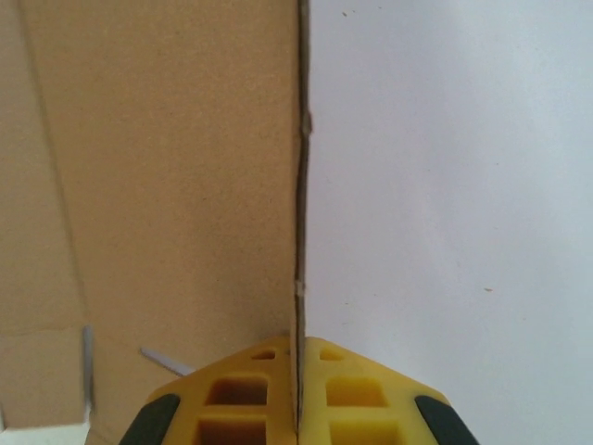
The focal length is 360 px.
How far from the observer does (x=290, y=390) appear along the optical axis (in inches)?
2.60

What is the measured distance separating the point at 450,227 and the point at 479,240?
0.074ft

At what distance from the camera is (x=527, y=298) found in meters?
0.227

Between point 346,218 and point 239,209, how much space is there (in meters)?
0.072

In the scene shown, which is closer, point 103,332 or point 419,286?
point 103,332

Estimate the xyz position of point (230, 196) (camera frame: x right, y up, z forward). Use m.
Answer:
(-0.025, 0.009, 0.131)

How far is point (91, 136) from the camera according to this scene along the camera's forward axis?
13.9 centimetres

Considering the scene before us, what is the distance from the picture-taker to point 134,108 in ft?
0.441

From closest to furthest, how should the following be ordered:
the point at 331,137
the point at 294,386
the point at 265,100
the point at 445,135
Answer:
the point at 294,386, the point at 265,100, the point at 331,137, the point at 445,135

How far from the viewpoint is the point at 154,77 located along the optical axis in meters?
0.132

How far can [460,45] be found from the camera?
202 mm

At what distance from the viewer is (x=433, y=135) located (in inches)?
7.85

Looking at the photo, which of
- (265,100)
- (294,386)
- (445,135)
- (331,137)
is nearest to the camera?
(294,386)

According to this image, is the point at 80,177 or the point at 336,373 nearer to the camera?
the point at 336,373

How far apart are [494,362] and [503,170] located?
0.118 meters

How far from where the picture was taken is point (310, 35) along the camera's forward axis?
0.175 meters

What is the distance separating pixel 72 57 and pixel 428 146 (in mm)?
171

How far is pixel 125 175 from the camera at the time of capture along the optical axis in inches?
5.44

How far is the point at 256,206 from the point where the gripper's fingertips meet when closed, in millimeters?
58

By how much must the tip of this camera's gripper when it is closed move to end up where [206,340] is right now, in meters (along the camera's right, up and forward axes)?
(-0.036, -0.009, 0.044)

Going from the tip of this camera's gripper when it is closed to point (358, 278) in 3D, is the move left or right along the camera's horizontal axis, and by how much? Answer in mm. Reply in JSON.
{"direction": "right", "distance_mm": 30}

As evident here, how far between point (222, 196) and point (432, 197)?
12.4 cm

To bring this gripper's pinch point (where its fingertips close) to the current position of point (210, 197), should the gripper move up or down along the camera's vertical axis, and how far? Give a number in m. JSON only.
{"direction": "up", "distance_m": 0.044}

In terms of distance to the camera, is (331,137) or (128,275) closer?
(128,275)

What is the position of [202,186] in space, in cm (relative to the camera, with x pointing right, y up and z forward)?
(-3.5, 1.3, 13.3)

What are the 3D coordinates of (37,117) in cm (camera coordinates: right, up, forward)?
(-10.3, 4.1, 14.1)

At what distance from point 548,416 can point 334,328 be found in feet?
0.565
